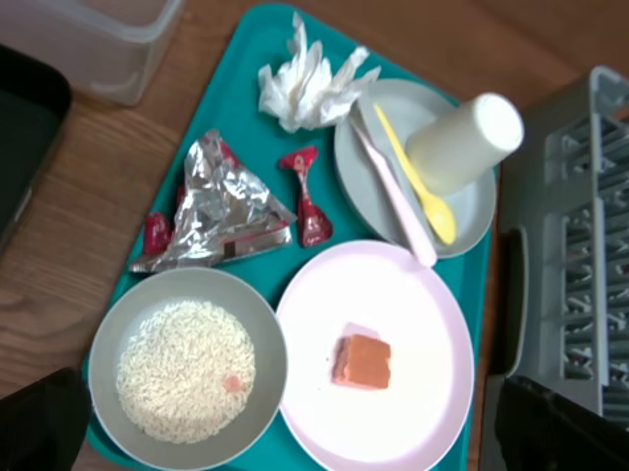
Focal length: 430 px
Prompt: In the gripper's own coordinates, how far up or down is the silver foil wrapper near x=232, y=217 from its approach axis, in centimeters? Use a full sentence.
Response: The up/down offset of the silver foil wrapper near x=232, y=217 from the tool axis, in the gripper's frame, is 5.4cm down.

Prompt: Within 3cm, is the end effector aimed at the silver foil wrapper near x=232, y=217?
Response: No.

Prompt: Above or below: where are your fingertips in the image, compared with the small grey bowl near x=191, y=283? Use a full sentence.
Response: The fingertips appear below the small grey bowl near x=191, y=283 in the image.

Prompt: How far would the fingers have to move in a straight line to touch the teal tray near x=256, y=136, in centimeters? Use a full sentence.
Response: The separation between the fingertips and the teal tray measures 31.0cm.

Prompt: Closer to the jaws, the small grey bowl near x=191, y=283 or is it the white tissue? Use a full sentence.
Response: Of the small grey bowl near x=191, y=283 and the white tissue, the fingers are closer to the small grey bowl.

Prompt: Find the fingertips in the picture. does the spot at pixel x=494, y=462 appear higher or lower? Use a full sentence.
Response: The spot at pixel x=494, y=462 is lower in the picture.

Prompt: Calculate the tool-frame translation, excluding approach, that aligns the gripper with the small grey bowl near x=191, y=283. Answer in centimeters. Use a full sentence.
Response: The in-plane displacement from the gripper axis to the small grey bowl near x=191, y=283 amounts to 7.0cm left and 8.6cm down.

